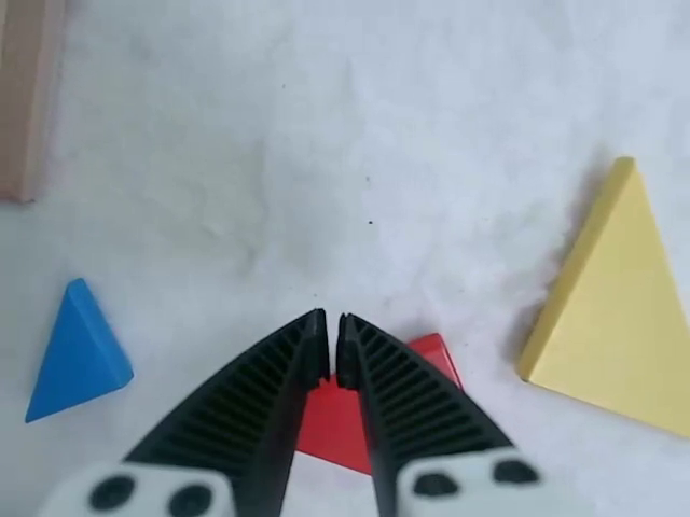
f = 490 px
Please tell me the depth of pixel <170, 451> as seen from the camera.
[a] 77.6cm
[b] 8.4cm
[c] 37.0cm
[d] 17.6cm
[b] 8.4cm
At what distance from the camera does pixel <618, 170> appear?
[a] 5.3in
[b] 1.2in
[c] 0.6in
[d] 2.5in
[a] 5.3in
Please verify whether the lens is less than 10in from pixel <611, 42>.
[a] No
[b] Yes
[b] Yes
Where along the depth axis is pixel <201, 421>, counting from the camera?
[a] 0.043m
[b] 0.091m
[b] 0.091m
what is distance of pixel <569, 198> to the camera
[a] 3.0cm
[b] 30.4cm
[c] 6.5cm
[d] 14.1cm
[d] 14.1cm
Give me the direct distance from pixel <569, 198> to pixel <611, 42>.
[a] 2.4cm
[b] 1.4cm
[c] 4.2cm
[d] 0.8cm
[c] 4.2cm
